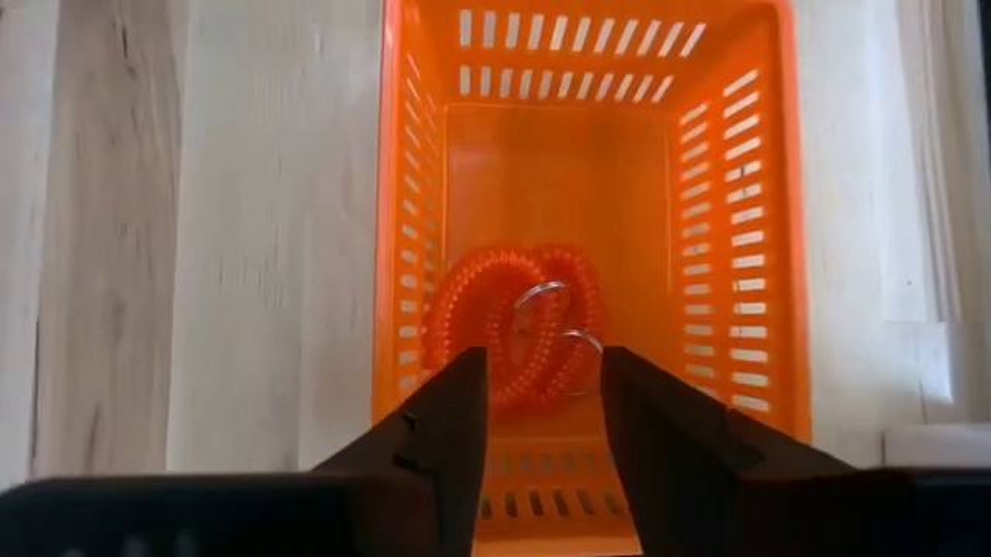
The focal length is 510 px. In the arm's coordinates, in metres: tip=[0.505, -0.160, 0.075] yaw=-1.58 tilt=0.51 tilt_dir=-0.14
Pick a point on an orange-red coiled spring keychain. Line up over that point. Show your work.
Orange-red coiled spring keychain: pixel (507, 283)
Going straight down, the gripper lands at: (520, 362)
Offset right in the picture ~ -0.005 m
Offset up in the picture ~ 0.025 m
Picture right, in the arm's axes = (cos(yaw), sin(yaw)) = (cos(-1.58), sin(-1.58)) = (-0.009, -1.000)
Picture up, in the arm's axes = (-sin(yaw), cos(yaw)) = (1.000, -0.009)
Move = offset right * picture right + offset up * picture up = -0.005 * (-0.009, -1.000) + 0.025 * (1.000, -0.009) = (0.025, 0.005) m
Goal = tip + move = (0.505, -0.160) + (0.025, 0.005) = (0.530, -0.155) m
Distance to move = sqrt(0.025**2 + 0.005**2) = 0.025 m
Lined up to begin with (within 0.02 m)? 0.025 >= 0.02, so no
